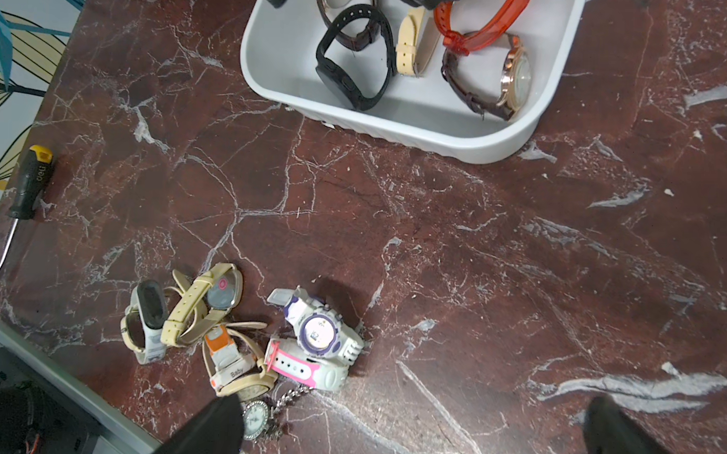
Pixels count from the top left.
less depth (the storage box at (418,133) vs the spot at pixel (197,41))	the storage box at (418,133)
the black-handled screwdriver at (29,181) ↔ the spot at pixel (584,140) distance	61 cm
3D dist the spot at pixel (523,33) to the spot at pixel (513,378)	24 cm
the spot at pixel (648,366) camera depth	20 cm
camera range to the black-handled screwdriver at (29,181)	48 cm
